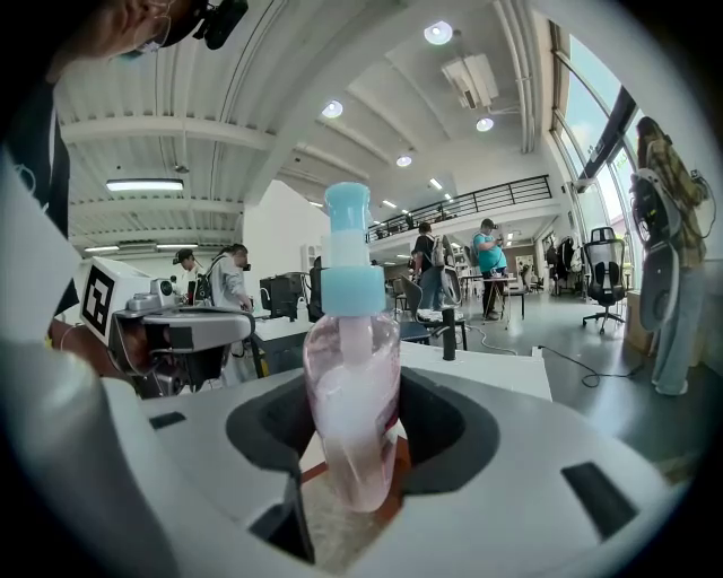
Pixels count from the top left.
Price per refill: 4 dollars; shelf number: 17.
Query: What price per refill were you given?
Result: 4 dollars
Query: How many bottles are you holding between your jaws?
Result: There is one bottle between my jaws.
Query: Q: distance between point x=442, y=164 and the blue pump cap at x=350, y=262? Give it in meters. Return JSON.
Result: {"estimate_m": 7.32}
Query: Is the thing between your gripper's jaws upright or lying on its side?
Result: Upright
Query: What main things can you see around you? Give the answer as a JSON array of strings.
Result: ["bottle", "gripper", "people", "tables", "office chair", "ceiling lights", "windows", "balcony railing", "cable on the floor"]
